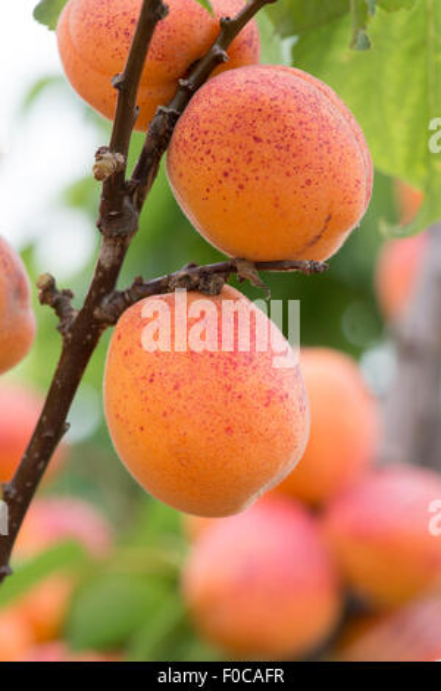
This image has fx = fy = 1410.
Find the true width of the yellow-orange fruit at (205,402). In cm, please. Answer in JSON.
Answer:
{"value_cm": 4.3}
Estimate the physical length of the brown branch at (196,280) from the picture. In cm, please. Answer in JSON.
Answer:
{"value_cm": 5.3}
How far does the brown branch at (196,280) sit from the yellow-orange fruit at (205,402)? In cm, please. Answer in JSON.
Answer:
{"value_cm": 3.0}
